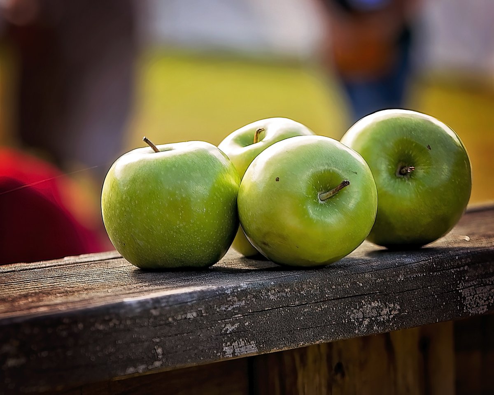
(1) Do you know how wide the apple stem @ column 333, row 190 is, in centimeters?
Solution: Around 0.3 cm, I'd say.
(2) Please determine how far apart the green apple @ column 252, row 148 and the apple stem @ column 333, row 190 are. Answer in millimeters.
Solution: Around 77 mm, point to point.
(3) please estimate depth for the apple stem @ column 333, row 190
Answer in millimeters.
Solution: Looks like 435 mm.
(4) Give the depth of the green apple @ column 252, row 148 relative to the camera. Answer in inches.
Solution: Roughly 19.5 in from the viewpoint.
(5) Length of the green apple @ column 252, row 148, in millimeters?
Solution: It's 78 mm long.
